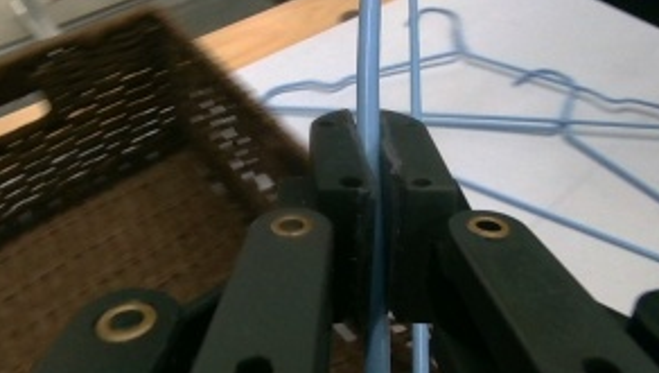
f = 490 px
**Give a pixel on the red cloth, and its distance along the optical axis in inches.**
I can't spot any red cloth.

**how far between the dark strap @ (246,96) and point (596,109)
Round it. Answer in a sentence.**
No dark strap in view, so I can't say.

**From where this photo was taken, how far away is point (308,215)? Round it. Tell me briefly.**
Depth: 3 inches.

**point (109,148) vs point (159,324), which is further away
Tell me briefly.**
Point (109,148), I'd say.

